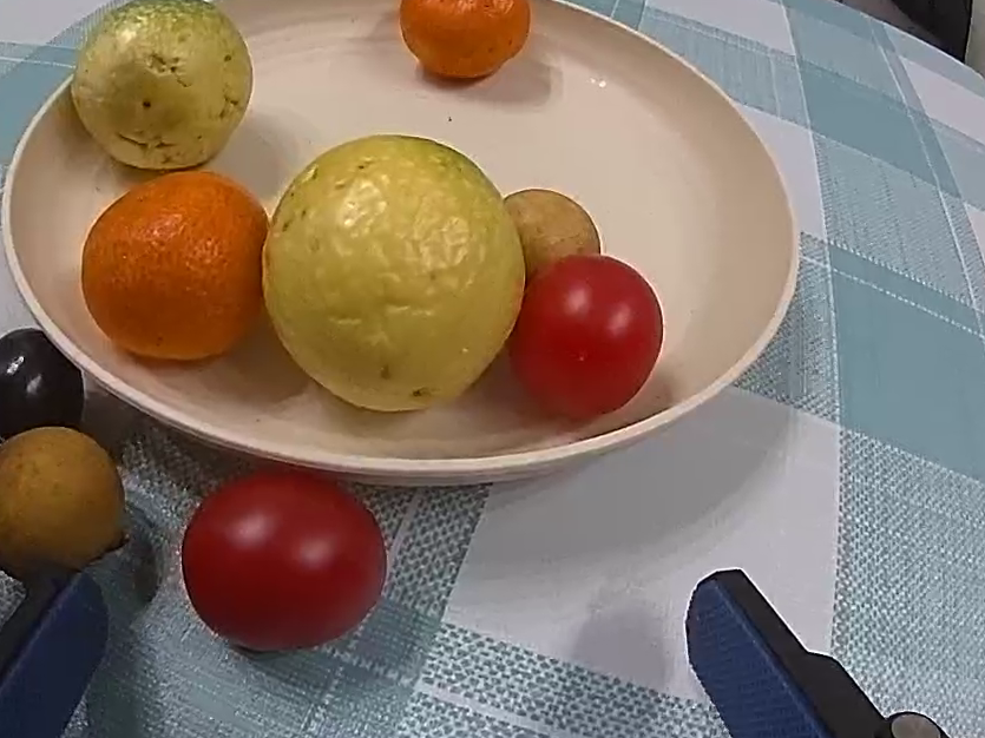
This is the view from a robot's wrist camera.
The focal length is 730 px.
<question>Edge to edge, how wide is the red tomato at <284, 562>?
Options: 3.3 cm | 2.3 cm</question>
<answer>3.3 cm</answer>
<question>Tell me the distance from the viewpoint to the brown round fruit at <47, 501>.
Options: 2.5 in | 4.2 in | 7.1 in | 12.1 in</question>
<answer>4.2 in</answer>
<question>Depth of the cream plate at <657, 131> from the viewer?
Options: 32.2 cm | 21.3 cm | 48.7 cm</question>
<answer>21.3 cm</answer>
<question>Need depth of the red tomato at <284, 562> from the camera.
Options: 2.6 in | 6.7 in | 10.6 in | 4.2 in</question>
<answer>4.2 in</answer>
